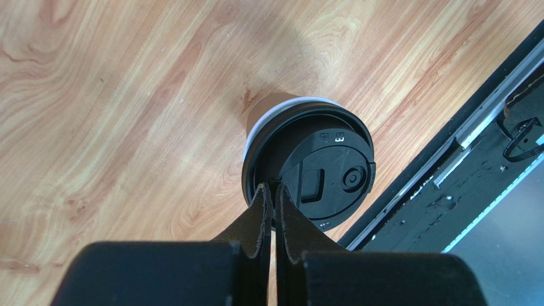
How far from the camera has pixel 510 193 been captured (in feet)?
1.262

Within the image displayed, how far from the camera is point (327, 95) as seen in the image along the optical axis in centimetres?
27.8

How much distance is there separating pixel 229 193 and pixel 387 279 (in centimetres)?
27.4

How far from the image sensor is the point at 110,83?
0.231 meters

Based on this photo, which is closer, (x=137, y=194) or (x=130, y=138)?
(x=130, y=138)

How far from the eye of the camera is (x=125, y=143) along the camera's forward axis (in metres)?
0.253

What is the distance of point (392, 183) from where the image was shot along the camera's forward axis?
1.123ft

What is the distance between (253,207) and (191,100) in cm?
17.6

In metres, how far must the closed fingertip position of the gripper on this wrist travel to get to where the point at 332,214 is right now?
0.046

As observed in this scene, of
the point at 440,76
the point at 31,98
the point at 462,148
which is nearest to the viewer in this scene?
the point at 31,98

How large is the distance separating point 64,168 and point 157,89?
4.47 inches

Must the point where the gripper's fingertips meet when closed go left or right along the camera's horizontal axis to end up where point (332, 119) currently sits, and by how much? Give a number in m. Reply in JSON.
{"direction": "right", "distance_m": 0.034}

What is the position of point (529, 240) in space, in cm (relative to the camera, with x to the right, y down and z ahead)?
(40.5, 13.6, 43.7)

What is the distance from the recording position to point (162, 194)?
0.280 metres

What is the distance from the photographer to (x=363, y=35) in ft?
0.860

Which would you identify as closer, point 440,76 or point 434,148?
point 440,76

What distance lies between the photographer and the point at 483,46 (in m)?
0.295

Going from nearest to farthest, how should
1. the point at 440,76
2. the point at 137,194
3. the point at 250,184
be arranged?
the point at 250,184
the point at 137,194
the point at 440,76

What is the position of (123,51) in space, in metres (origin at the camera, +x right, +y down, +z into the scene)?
(-0.125, -0.085, 0.225)

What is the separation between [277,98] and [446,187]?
0.867 feet

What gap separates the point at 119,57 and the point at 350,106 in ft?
0.717

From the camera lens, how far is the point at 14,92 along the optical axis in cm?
21.9

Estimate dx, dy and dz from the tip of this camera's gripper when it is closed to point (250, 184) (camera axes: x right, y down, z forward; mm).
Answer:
(-14, -2, 10)

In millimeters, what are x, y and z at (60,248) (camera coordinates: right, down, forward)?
(-220, 94, 278)

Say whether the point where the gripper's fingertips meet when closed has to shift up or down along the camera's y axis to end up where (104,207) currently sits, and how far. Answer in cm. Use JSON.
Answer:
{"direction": "down", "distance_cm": 3.2}

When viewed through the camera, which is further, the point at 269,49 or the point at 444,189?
the point at 444,189

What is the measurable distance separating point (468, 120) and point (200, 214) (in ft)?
1.101
